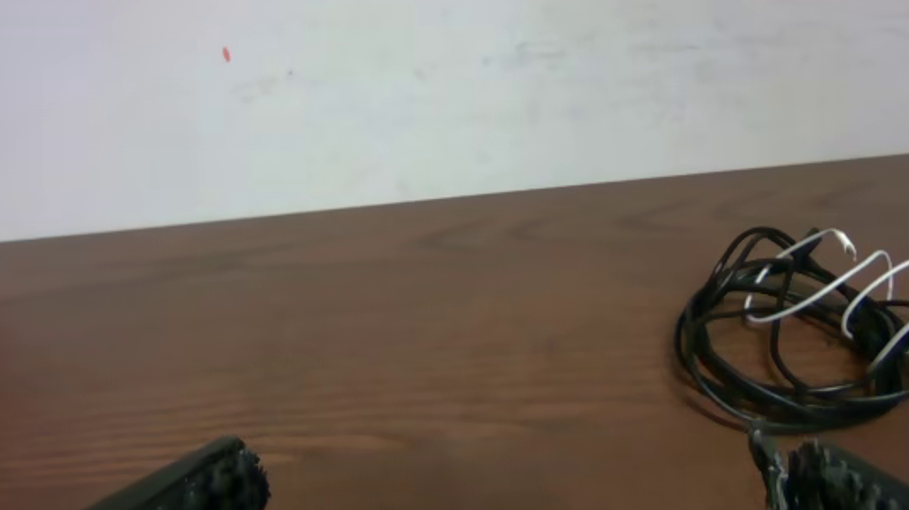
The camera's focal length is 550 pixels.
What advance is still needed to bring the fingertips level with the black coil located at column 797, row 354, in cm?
23.4 centimetres forward.
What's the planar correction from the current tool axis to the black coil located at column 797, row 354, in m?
Go 0.179 metres right and 0.133 metres down.
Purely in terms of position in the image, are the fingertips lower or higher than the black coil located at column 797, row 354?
In the image, the fingertips appear lower than the black coil located at column 797, row 354.
